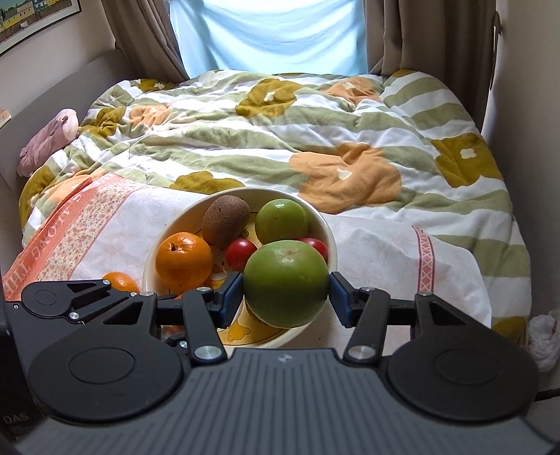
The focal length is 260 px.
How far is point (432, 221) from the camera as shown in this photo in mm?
481

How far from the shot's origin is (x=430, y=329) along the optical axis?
63 mm

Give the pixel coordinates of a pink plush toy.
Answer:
(49, 140)

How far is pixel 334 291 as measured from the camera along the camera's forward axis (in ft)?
0.401

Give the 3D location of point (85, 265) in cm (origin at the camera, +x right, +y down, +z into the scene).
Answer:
(-30.3, 7.7, 31.1)

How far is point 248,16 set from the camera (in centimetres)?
115.7

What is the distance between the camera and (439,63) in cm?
83.2

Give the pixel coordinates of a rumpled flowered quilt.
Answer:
(280, 140)

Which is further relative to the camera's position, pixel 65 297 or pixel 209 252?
pixel 209 252

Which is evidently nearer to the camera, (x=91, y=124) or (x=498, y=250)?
(x=498, y=250)

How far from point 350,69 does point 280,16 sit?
49.1 centimetres

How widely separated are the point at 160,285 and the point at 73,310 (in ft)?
0.410

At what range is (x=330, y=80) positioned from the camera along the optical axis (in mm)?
1062

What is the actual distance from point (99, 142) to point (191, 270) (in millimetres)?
1098

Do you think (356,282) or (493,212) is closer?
(356,282)

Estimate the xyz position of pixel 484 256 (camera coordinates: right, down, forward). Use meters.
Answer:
(0.385, 0.079, 0.387)

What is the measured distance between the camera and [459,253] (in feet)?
0.841

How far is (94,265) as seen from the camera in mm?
309

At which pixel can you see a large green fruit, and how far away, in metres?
(286, 282), 0.123 metres

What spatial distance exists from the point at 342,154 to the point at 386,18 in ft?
2.172
